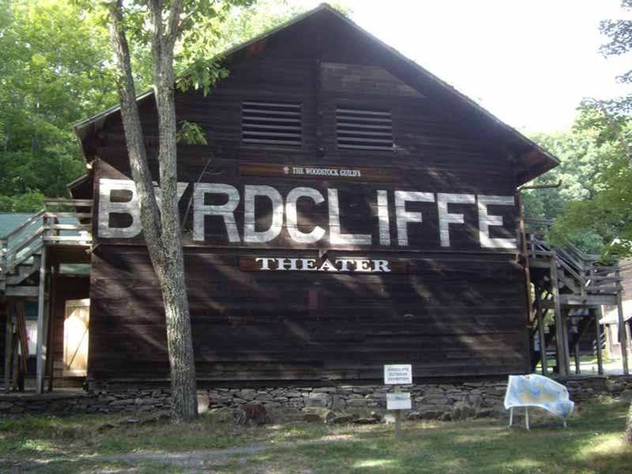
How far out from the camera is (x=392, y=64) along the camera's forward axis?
19.0m

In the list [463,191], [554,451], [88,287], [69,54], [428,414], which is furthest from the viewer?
[69,54]

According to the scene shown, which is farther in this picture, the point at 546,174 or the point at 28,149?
the point at 546,174

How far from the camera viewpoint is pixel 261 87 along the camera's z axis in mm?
18359

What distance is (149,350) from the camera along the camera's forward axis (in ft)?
54.2

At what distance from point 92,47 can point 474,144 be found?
23.0 metres

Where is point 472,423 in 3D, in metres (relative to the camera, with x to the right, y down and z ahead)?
(3.26, 3.88, 14.61)

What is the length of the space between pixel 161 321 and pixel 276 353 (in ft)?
9.38

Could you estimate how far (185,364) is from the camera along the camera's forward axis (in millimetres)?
14039

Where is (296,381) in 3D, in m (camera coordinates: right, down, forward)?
(-0.47, 3.55, 17.14)

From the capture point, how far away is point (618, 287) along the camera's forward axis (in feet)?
66.0

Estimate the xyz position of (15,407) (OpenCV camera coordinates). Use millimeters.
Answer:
(-6834, 3870, 15914)

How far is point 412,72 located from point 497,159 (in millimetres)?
3377

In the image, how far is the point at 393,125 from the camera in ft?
62.1

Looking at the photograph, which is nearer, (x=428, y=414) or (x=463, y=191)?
(x=428, y=414)

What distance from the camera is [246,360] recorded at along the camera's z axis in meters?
16.9

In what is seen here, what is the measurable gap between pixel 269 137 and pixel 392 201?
3.61m

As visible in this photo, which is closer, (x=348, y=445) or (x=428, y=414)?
(x=348, y=445)

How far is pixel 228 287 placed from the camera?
17.1m

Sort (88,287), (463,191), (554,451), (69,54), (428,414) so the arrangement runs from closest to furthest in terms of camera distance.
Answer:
(554,451), (428,414), (463,191), (88,287), (69,54)

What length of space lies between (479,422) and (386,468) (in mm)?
5192

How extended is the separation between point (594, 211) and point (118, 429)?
32.8ft

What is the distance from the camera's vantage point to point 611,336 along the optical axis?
139ft
